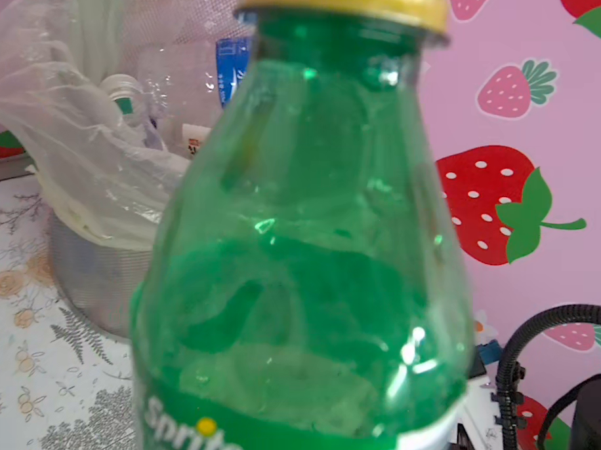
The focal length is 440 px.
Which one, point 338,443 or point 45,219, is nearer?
point 338,443

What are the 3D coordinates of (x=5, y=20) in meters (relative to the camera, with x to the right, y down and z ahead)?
(-0.172, -0.111, 0.245)

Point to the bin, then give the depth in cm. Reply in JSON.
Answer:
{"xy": [81, 83], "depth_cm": 23.8}

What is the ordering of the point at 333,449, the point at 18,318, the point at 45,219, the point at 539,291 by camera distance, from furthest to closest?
the point at 539,291 → the point at 45,219 → the point at 18,318 → the point at 333,449

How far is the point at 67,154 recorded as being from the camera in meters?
0.234

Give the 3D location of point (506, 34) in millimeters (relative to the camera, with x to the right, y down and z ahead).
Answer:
(265, -231, 591)

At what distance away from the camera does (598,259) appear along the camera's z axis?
0.593 m

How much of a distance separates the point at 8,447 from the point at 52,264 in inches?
6.55

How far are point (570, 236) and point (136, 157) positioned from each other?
1.907 feet

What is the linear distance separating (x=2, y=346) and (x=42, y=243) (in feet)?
0.367

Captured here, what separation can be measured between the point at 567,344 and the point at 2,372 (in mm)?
700

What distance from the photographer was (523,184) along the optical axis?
62.6cm

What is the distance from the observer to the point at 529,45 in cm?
57.7

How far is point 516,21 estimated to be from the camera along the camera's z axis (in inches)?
22.83

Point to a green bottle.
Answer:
[307,286]

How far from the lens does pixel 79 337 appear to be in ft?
1.449

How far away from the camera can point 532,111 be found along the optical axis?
595 mm

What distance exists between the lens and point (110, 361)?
446 millimetres
